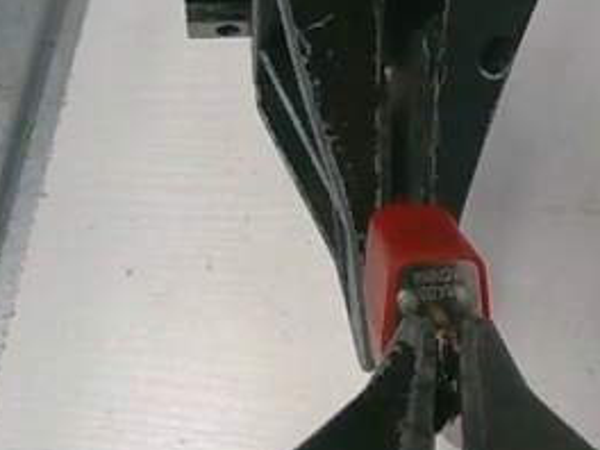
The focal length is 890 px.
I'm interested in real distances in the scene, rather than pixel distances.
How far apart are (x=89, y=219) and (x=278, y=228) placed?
7.1 centimetres

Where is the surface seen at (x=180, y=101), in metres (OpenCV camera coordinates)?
(-0.043, -0.047, 0.348)

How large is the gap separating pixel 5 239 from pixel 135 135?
0.198 feet

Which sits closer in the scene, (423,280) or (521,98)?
(423,280)

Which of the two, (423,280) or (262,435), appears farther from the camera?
(262,435)

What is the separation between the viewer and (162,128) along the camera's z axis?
0.346 m

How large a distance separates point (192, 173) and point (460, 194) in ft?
0.543

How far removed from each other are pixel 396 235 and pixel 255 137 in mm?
180

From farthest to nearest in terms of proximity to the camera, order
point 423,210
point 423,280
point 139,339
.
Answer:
point 139,339 > point 423,210 > point 423,280

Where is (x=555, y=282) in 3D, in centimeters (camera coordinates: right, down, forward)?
(8.7, 2.0, 29.3)

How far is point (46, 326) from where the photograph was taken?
1.084 ft

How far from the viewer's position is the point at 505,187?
1.010 feet

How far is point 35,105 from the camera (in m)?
0.364

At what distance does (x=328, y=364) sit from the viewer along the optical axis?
30.2 centimetres

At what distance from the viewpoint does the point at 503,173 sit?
310 millimetres

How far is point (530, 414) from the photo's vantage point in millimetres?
98

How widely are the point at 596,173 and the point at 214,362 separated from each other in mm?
148

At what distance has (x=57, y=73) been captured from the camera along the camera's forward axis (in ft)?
1.202

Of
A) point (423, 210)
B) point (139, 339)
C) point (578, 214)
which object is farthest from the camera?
point (139, 339)

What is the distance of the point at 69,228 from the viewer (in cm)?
34.1

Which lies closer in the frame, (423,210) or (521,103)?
(423,210)

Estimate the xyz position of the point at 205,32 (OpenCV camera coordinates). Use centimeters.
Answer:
(-2.2, -4.8, 22.8)

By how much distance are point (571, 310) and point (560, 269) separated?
15 millimetres
